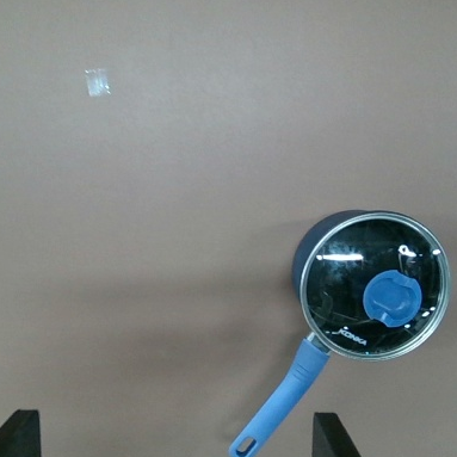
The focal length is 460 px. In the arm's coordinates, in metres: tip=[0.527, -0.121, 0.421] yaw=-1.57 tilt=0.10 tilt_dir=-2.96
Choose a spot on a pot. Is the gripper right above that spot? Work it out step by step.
Pot: pixel (347, 266)
Going straight down, the gripper lands at: (193, 232)
Error right in the image ≈ 0.170 m
Error up in the image ≈ -0.028 m
Image right, in the arm's axes = (cos(yaw), sin(yaw)) = (cos(-1.57), sin(-1.57)) = (0.001, -1.000)
Image up, in the arm's axes = (-sin(yaw), cos(yaw)) = (1.000, 0.001)
Move = error right × image right + error up × image up = 0.170 × (0.001, -1.000) + (-0.028) × (1.000, 0.001) = (-0.028, -0.170) m
Goal = tip + move = (0.527, -0.121) + (-0.028, -0.170) = (0.499, -0.291) m
Distance to move = √((-0.028)² + (-0.170)²) = 0.172 m
Lined up (within 0.02 m)? 0.172 ≥ 0.02, so no
